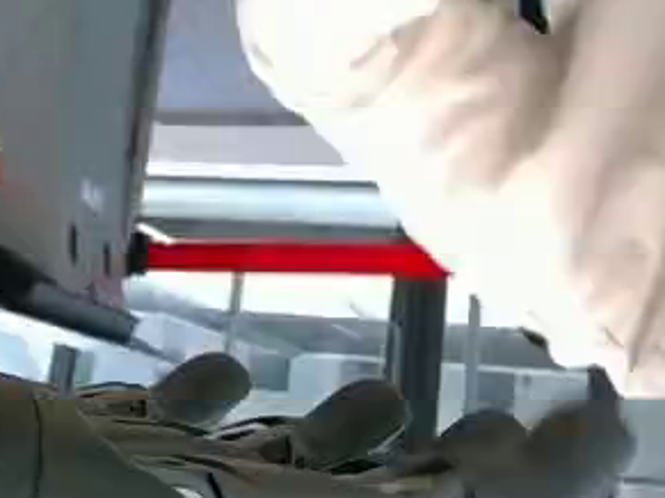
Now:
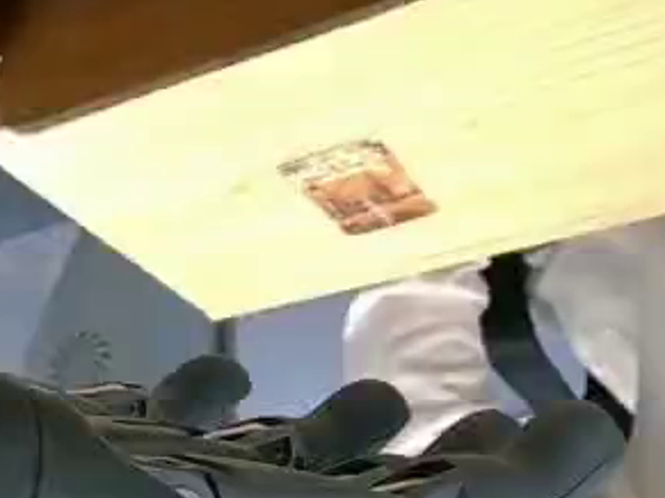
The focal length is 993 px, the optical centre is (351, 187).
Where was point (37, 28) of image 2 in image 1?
out of view
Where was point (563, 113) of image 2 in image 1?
out of view
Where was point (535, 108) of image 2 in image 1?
out of view
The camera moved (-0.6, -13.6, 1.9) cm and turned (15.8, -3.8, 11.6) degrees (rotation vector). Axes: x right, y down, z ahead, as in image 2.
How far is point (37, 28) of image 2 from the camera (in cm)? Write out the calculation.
Match in image 1: out of view, so can't triangulate
Estimated depth: about 22.3 cm
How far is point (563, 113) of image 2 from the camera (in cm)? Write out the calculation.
Match in image 1: out of view, so can't triangulate
Estimated depth: about 46.8 cm
